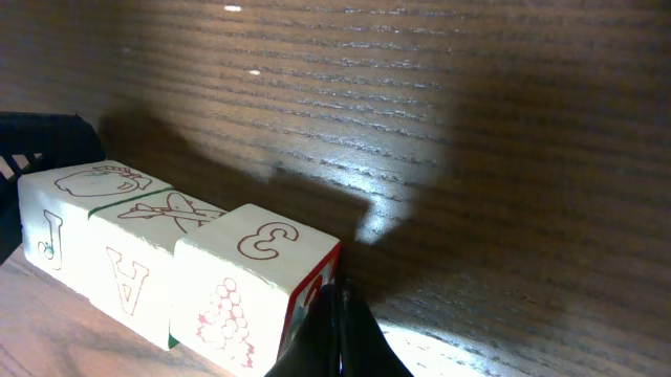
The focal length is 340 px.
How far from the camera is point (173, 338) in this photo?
0.090 m

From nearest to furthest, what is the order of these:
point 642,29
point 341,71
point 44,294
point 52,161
point 642,29, point 341,71, point 52,161, point 44,294

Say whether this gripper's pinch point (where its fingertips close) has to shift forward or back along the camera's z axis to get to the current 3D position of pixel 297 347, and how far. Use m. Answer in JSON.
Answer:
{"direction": "back", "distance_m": 0.033}

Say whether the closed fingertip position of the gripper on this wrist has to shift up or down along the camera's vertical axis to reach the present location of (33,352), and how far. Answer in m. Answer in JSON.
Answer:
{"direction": "down", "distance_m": 0.057}

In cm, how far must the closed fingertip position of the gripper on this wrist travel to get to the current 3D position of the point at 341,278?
1.0

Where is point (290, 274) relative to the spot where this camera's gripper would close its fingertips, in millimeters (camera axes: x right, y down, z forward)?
(-9, -16, -20)

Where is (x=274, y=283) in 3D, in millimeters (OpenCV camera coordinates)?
(-12, 20, 71)

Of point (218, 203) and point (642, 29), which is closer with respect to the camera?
point (642, 29)

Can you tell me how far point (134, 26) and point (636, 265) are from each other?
0.478 ft

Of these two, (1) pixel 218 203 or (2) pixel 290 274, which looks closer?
(2) pixel 290 274

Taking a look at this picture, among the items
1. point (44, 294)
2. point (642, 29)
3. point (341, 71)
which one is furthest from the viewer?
point (44, 294)

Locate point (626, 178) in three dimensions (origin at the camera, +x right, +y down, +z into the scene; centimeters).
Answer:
(5.8, -0.2, 6.6)

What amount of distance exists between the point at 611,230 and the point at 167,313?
0.103 metres

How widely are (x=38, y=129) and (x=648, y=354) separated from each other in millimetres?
168

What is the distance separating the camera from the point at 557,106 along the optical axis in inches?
2.67

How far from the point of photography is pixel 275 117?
0.307 ft

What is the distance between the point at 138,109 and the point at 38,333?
154 millimetres

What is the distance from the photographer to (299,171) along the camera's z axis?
0.094m

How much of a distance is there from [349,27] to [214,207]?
0.216 feet

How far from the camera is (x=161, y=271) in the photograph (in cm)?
8.3

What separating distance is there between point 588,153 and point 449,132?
1.07 inches

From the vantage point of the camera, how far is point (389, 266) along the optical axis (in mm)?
90

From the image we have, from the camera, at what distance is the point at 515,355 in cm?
8.3

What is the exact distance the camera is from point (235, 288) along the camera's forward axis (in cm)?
7.4

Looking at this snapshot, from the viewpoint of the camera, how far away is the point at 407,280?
0.293 ft

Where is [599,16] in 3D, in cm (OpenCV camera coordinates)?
(4.9, -3.2, 6.2)

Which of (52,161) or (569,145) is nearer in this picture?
(569,145)
